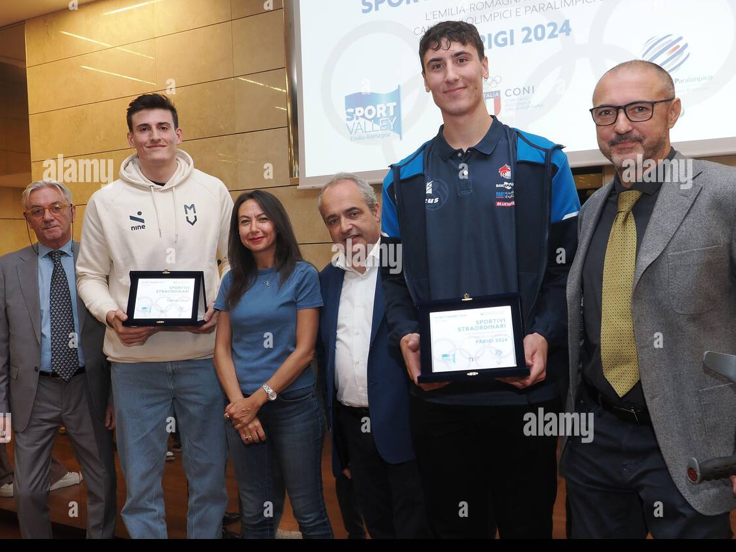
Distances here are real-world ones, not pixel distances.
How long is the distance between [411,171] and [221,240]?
1.09 metres

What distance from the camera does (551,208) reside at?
1687 millimetres

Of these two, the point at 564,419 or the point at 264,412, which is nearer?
the point at 564,419

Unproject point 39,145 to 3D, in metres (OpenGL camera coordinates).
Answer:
(-3.59, 1.42, -6.64)

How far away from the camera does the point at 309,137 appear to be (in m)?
4.82

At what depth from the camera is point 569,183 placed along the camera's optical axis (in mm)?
1721

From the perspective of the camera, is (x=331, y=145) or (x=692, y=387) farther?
(x=331, y=145)

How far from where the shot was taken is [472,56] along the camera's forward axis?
1.74m

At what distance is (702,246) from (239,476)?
1723 millimetres

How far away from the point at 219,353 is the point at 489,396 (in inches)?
43.1

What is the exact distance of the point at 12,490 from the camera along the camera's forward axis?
11.3 ft

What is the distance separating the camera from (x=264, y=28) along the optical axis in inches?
206

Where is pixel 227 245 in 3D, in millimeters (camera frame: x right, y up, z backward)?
(-599, 130, -2585)

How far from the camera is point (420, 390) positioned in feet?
5.71

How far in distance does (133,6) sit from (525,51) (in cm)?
400

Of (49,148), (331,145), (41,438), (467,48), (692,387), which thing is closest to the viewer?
(692,387)

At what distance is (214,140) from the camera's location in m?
5.56

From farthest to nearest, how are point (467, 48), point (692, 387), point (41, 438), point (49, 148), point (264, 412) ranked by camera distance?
point (49, 148)
point (41, 438)
point (264, 412)
point (467, 48)
point (692, 387)

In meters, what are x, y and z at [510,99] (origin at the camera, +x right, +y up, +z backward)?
(0.95, 1.18, -4.06)

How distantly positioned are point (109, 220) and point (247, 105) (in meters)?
3.20

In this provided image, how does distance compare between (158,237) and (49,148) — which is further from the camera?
(49,148)

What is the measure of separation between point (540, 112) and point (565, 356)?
264cm

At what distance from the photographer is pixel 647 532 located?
1560mm
